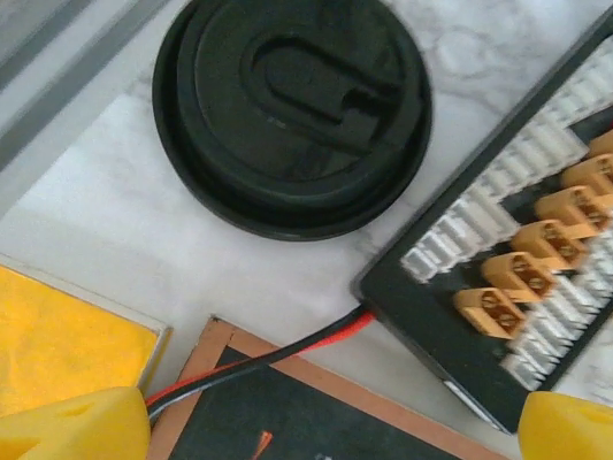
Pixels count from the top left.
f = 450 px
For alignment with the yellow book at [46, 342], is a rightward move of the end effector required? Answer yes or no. No
